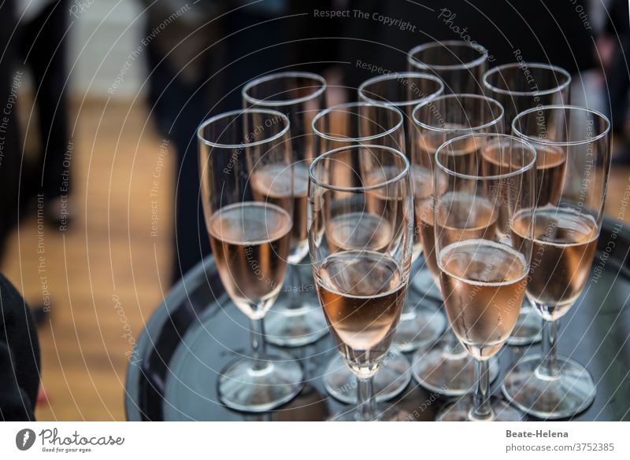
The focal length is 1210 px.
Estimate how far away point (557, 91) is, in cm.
73.7
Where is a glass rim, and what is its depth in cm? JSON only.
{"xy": [364, 187], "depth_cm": 62.9}
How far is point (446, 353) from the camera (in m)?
0.77
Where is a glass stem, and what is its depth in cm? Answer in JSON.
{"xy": [550, 350], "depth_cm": 73.0}
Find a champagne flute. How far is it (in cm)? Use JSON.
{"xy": [561, 252], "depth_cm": 68.3}
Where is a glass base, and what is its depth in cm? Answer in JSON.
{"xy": [550, 388], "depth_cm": 71.9}
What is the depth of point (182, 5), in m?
1.08
